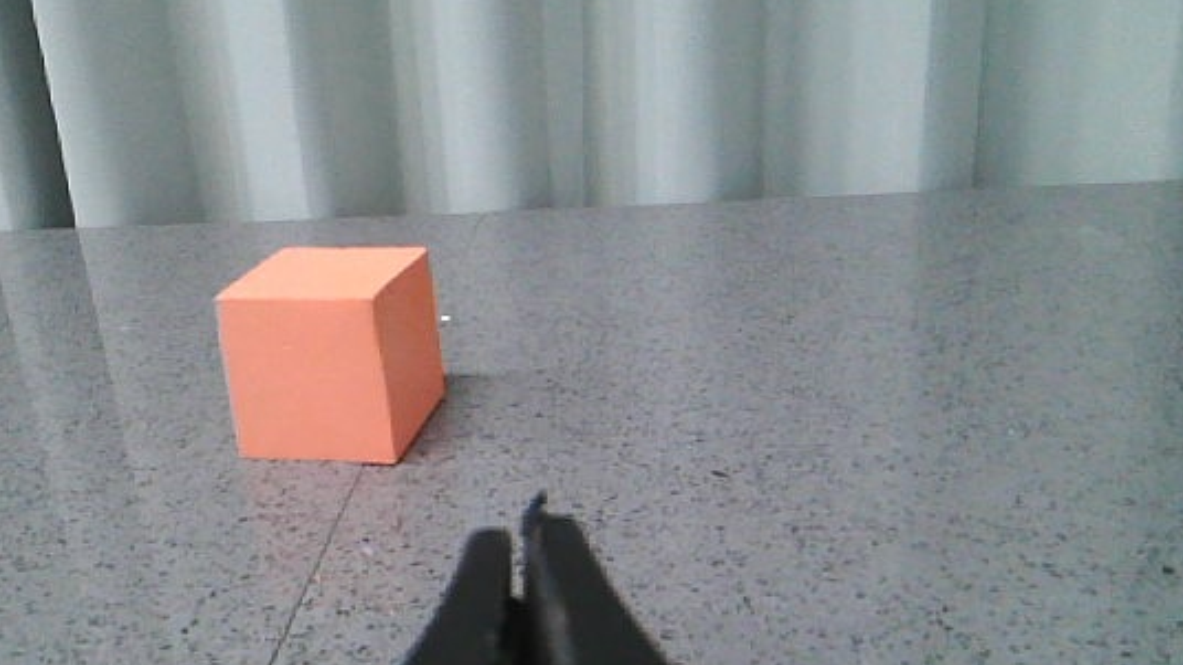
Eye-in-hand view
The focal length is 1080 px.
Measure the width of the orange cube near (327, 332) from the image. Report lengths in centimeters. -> about 8.1cm
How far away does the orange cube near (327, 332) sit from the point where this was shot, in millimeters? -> about 375mm
